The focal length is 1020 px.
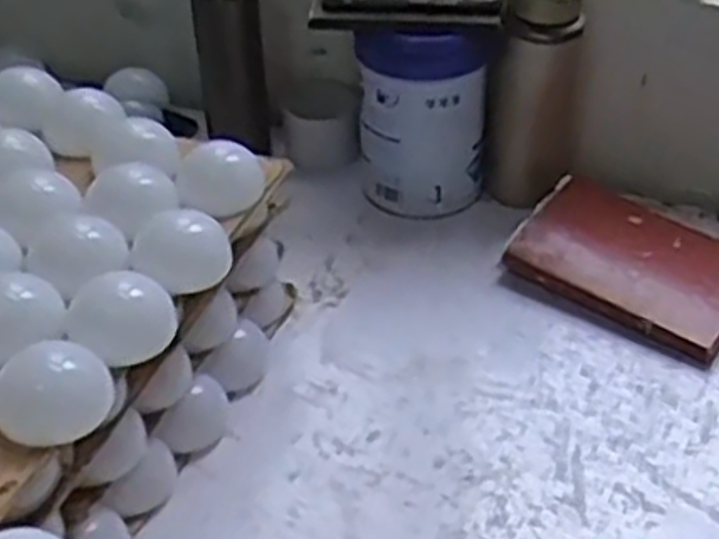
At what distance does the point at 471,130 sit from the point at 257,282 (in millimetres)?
253

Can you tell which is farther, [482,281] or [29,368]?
[482,281]

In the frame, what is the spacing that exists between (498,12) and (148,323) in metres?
0.429

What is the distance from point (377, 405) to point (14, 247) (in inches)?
11.65

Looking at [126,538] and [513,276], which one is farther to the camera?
[513,276]

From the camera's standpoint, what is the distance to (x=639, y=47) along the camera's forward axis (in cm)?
94.3

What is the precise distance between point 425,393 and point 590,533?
18.1cm

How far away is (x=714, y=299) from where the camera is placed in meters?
0.889

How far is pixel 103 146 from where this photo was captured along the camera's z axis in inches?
33.36

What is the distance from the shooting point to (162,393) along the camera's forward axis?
2.538ft

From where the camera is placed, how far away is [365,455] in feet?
2.628

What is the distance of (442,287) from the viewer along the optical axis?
943mm

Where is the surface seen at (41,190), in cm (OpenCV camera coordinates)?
(-22.7, -5.8, 77.8)

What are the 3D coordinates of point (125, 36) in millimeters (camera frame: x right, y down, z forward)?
(-258, -262, 1176)

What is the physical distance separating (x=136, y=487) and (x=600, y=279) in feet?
1.386

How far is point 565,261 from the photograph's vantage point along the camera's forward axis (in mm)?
914

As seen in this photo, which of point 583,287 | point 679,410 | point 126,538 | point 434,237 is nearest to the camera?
point 126,538

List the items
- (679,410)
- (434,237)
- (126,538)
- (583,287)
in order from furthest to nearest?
(434,237) > (583,287) > (679,410) > (126,538)

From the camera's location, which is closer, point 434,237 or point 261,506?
point 261,506

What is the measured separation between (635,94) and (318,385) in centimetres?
41.9

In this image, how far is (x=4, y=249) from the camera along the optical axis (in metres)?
0.733

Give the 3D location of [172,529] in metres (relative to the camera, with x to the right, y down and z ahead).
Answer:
(-0.129, 0.183, 0.759)

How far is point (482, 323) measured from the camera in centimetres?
90.0
